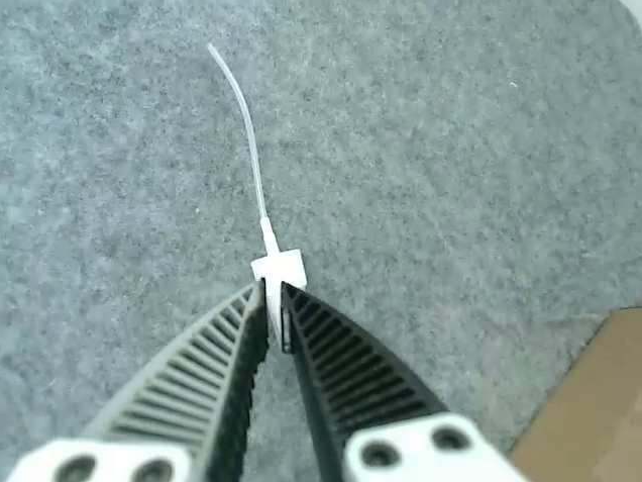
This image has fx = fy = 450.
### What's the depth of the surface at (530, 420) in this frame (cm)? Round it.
That's 26cm.

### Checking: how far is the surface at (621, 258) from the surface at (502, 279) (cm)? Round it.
approx 10cm

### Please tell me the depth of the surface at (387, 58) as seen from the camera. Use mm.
Roughly 278mm.

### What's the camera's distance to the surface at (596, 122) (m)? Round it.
I'd say 0.32m.

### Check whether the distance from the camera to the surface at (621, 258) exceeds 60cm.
Nope

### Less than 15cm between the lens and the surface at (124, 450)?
Yep

